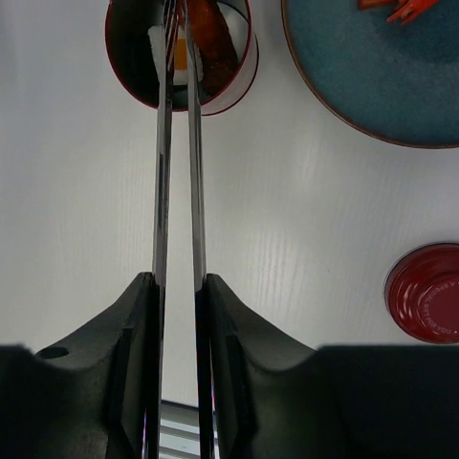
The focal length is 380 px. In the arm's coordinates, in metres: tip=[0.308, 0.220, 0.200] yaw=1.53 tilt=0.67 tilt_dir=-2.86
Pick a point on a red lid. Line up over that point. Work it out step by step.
Red lid: at (435, 287)
Spot straight below the gripper: (235, 204)
Error right in the image ≈ 0.155 m
Error up in the image ≈ -0.054 m
Image right, in the arm's axes = (cos(yaw), sin(yaw)) = (cos(1.53), sin(1.53)) = (0.041, 0.999)
Image up, in the arm's axes = (-sin(yaw), cos(yaw)) = (-0.999, 0.041)
Move = error right · image right + error up · image up = 0.155 · (0.041, 0.999) + (-0.054) · (-0.999, 0.041) = (0.060, 0.153) m
Goal = tip + move = (0.308, 0.220) + (0.060, 0.153) = (0.368, 0.373) m
Distance to move = √(0.060² + 0.153²) = 0.164 m
Lined up before the move (within 0.02 m)? 0.164 ≥ 0.02, so no
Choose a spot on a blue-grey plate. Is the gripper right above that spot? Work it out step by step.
Blue-grey plate: at (404, 83)
Spot straight below the gripper: (235, 204)
Error right in the image ≈ 0.118 m
Error up in the image ≈ 0.093 m
Image right, in the arm's axes = (cos(yaw), sin(yaw)) = (cos(1.53), sin(1.53)) = (0.041, 0.999)
Image up, in the arm's axes = (-sin(yaw), cos(yaw)) = (-0.999, 0.041)
Move = error right · image right + error up · image up = 0.118 · (0.041, 0.999) + 0.093 · (-0.999, 0.041) = (-0.088, 0.122) m
Goal = tip + move = (0.308, 0.220) + (-0.088, 0.122) = (0.220, 0.342) m
Distance to move = √((-0.088)² + 0.122²) = 0.150 m
Lined up (within 0.02 m)? 0.150 ≥ 0.02, so no
